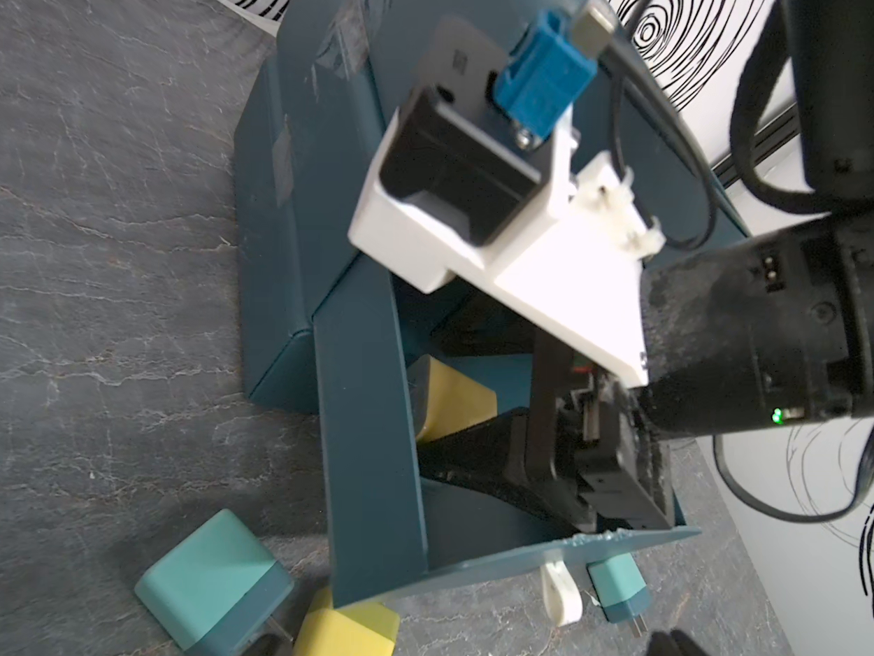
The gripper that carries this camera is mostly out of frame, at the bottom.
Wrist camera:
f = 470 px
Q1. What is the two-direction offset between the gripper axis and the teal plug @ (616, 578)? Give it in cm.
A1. 12.1cm to the right; 21.7cm down

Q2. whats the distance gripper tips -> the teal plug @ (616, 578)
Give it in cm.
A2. 32.8cm

